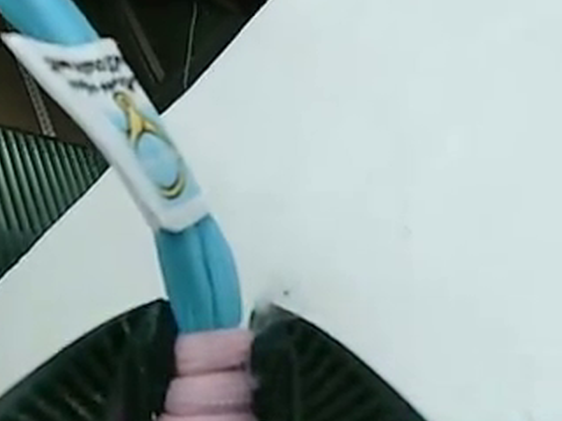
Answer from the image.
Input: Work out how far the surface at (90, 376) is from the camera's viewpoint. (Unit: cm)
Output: 11.1 cm
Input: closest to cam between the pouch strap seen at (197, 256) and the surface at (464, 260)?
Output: the pouch strap seen at (197, 256)
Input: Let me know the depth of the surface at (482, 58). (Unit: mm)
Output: 353 mm
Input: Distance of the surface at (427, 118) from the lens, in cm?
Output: 36.4 cm
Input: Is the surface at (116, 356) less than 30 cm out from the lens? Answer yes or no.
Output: yes
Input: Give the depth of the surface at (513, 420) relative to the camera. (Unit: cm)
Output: 31.8 cm
